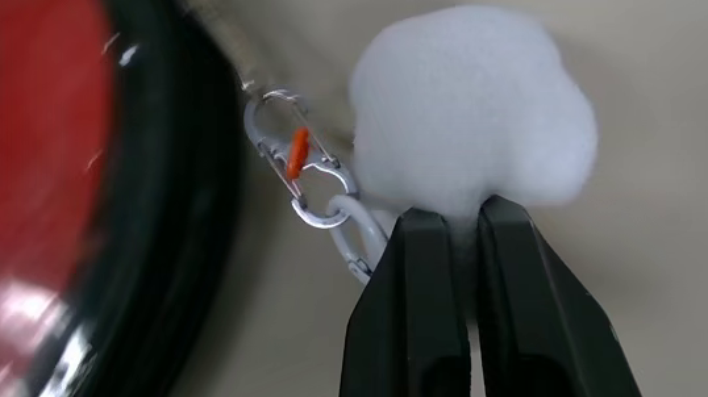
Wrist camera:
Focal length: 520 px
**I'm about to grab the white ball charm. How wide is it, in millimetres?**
Approximately 44 mm

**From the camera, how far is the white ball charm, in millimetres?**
Approximately 88 mm

